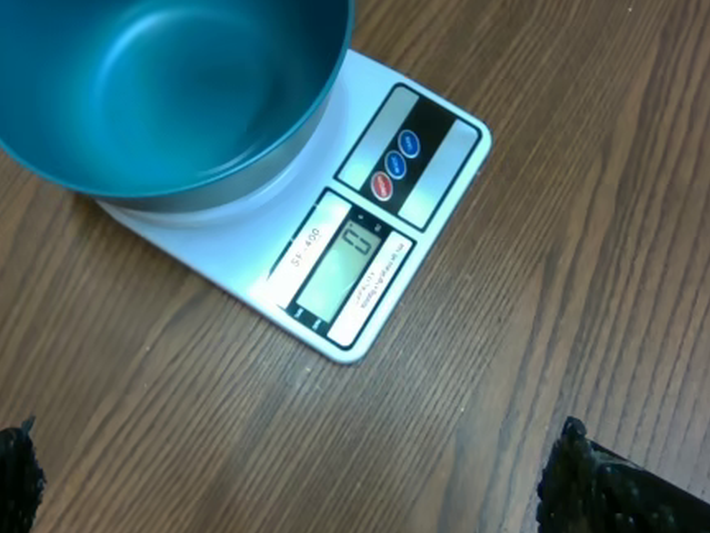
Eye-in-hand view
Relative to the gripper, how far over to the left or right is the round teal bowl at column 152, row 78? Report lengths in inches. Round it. Just about 3 inches to the left.
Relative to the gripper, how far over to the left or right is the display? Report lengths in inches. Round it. Just about 1 inch to the right.
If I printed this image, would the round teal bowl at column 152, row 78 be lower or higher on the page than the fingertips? The round teal bowl at column 152, row 78 is higher in the image.
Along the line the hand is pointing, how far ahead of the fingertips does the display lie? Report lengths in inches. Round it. 7 inches more.
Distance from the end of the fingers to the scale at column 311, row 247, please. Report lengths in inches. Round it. I'd put it at 7 inches.
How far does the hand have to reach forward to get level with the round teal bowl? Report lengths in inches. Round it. The round teal bowl is 9 inches ahead.
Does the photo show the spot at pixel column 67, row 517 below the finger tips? Yes.
